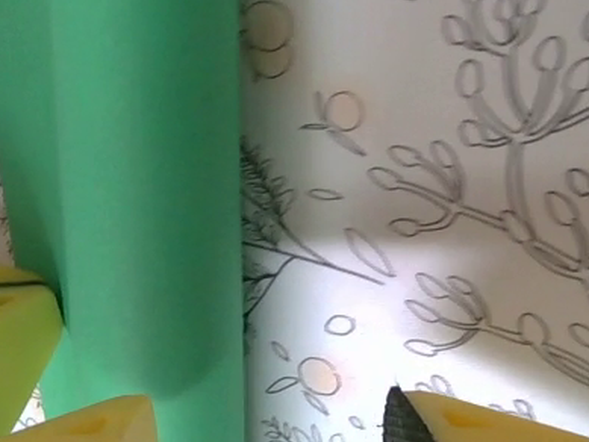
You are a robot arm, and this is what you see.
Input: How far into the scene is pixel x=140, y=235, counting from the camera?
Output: Approximately 9.7cm
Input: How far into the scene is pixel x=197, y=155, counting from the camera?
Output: Approximately 9.6cm
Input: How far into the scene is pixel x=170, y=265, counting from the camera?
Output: Approximately 9.9cm
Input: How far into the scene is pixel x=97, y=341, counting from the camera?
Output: Approximately 10.6cm
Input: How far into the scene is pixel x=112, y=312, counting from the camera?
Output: Approximately 10.2cm
